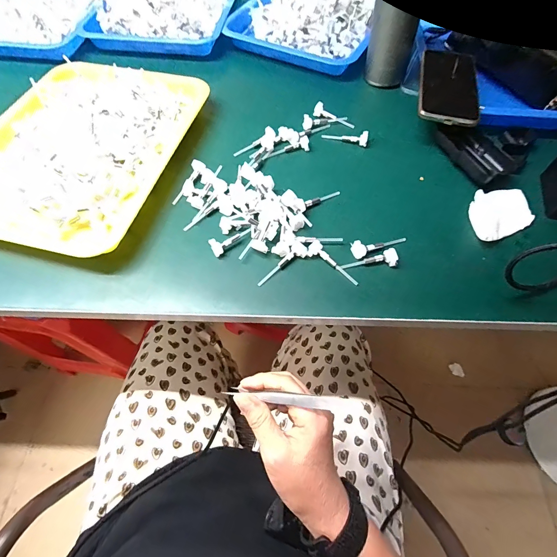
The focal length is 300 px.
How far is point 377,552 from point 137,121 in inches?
21.31

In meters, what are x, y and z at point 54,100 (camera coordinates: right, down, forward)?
(-0.311, -0.247, 0.415)

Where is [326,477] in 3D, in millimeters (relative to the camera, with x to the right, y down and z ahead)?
(39, 165, 247)

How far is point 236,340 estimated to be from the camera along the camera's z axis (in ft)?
3.269

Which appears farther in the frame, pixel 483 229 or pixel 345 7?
pixel 345 7

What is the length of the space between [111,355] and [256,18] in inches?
36.54

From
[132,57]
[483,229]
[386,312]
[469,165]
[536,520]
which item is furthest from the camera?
[536,520]

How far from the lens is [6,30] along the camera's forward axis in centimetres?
58.0

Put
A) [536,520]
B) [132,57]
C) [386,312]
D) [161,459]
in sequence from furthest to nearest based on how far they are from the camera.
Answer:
[536,520] > [132,57] > [161,459] > [386,312]

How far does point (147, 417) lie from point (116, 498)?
0.103 meters

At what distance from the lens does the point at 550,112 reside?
406 millimetres

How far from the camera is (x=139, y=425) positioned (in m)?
0.454

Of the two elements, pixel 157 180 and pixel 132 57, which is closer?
pixel 157 180

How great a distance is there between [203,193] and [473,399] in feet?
3.129

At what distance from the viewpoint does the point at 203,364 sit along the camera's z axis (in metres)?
0.546

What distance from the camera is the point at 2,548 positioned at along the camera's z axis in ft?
1.096

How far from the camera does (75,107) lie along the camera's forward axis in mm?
393

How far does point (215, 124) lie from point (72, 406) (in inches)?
39.77

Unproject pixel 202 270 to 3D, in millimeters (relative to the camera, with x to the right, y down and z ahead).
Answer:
(-86, -9, 334)

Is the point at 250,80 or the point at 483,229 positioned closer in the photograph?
the point at 483,229

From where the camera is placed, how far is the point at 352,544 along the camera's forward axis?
242 mm

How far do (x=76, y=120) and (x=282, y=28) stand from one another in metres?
0.392

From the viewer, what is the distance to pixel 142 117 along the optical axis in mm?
408
